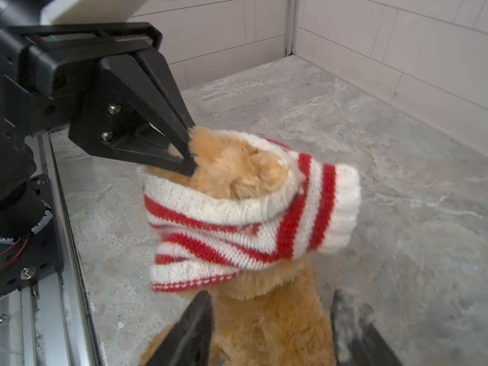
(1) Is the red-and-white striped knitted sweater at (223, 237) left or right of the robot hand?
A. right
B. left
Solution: B
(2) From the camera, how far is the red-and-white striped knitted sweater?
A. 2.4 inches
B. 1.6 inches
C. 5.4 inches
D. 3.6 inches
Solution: C
